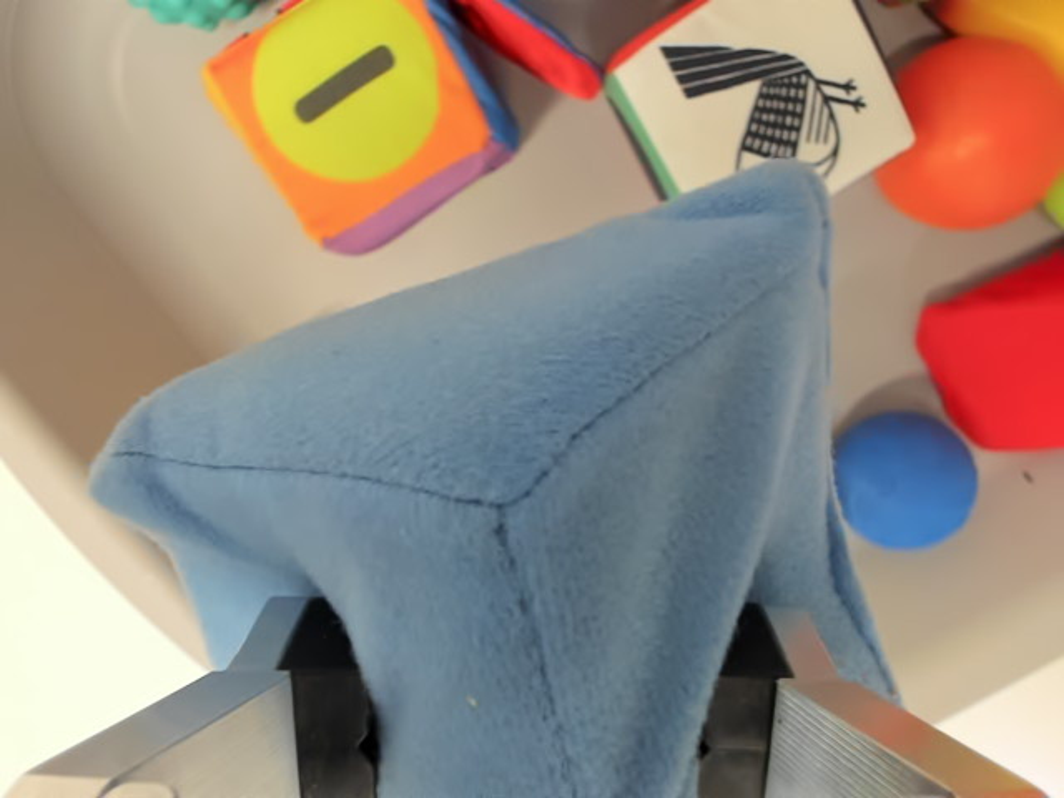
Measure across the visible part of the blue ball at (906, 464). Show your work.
Physical size ≈ 5.9 cm
Opposite edges: (906, 413), (906, 547)
Size in pixels = 547 - 413 = 134 px
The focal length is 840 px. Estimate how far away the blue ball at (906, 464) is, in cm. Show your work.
Depth = focal length * physical size / size in pixels = 840 * 5.9 / 134 = 37.0 cm
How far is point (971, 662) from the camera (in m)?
0.389
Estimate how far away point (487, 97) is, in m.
0.294
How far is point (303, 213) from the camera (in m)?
0.304
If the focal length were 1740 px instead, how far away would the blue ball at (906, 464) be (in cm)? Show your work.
Depth = focal length * physical size / size in pixels = 1740 * 5.9 / 134 = 76.6 cm
